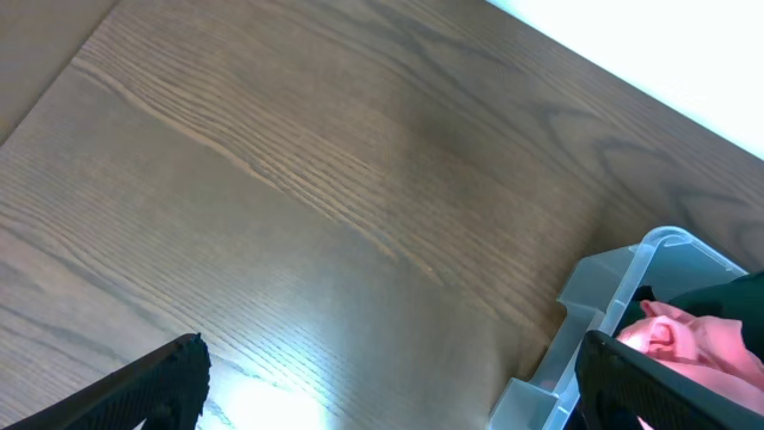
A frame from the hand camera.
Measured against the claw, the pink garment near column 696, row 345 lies right.
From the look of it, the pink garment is 28 centimetres from the camera.
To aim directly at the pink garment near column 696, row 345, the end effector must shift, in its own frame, down.
